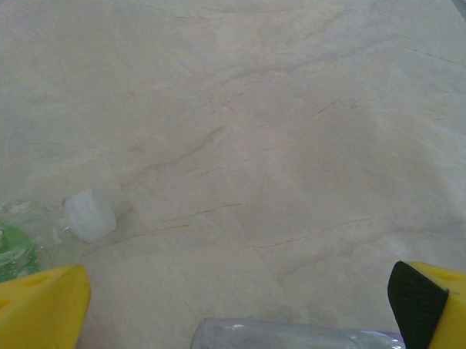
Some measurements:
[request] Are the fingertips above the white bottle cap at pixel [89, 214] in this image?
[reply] No
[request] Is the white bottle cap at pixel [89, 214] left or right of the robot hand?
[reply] Left
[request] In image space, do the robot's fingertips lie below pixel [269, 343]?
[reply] No
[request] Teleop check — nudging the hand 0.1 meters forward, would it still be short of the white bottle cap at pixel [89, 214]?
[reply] No
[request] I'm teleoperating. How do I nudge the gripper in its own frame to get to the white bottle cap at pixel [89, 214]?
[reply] Left: 0.090 meters / down: 0.035 meters / forward: 0.082 meters
